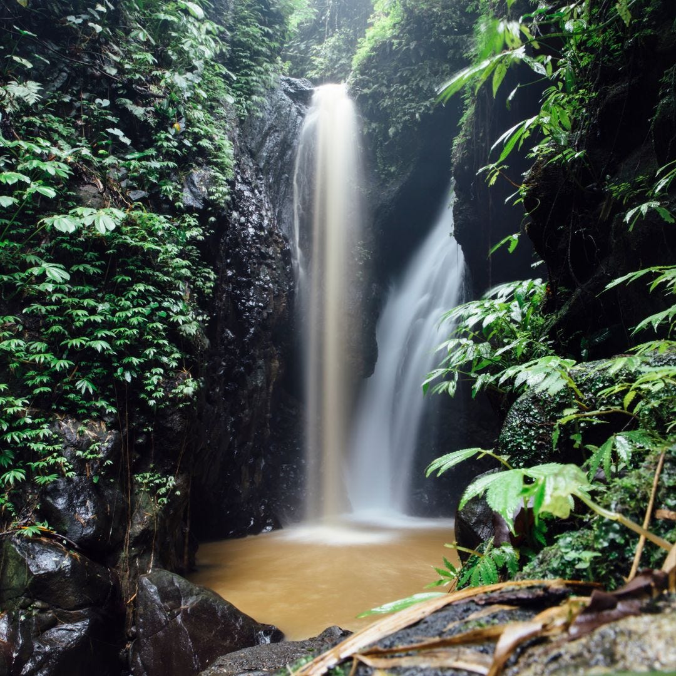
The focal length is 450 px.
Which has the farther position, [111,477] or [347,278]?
[347,278]

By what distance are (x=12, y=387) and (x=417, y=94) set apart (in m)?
10.3

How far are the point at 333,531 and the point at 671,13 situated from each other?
7827mm

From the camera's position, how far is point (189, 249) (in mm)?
6590

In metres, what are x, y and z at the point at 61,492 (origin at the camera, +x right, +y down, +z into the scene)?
(-2.54, 1.41, 4.16)

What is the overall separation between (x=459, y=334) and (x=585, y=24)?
6370 millimetres

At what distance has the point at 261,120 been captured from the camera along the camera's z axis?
32.7ft

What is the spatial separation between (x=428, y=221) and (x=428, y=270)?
1454mm

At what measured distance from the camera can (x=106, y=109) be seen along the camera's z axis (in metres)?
6.50

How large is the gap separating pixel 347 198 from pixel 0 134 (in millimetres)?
7491

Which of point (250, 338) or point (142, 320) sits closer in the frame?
point (142, 320)

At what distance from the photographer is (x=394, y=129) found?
11023 millimetres

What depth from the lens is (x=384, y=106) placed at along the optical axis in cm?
1130

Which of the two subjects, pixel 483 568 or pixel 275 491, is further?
pixel 275 491

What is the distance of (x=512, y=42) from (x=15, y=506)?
16.1 feet

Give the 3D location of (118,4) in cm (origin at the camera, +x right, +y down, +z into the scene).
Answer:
(-326, -495, 676)

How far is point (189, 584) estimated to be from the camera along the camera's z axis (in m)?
4.17

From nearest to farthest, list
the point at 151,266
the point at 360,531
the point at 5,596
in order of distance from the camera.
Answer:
1. the point at 5,596
2. the point at 151,266
3. the point at 360,531

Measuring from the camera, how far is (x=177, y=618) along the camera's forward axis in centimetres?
390

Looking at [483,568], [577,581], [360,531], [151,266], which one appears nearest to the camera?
[577,581]

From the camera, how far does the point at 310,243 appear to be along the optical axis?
35.2 feet

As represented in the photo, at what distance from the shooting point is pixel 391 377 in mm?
11000

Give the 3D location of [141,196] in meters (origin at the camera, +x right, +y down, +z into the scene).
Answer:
(-2.76, -1.98, 6.38)
